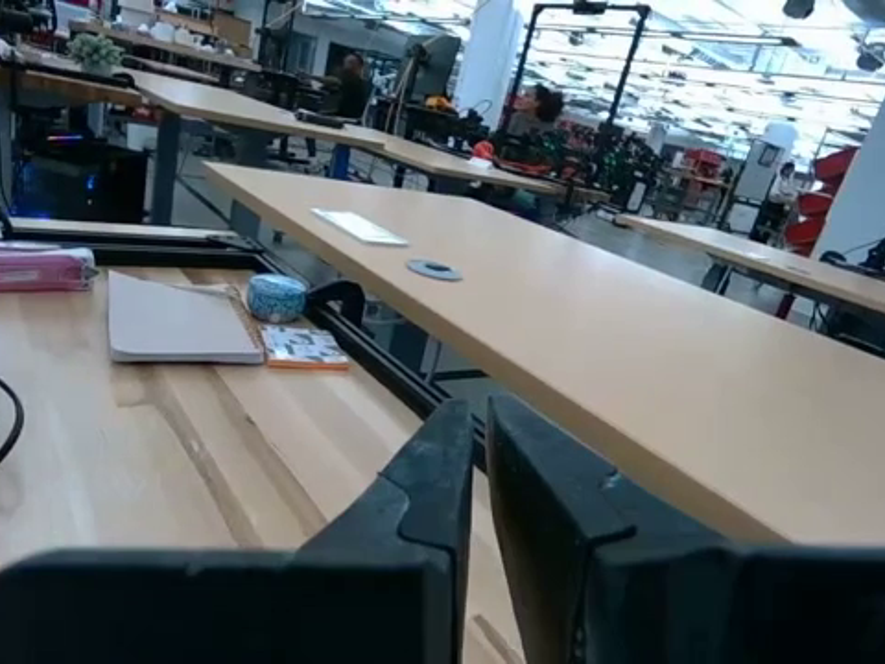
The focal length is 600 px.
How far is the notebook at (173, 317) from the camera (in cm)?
55.4
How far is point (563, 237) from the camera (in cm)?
133.9
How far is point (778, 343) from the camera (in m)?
0.896
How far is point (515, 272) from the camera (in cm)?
91.0
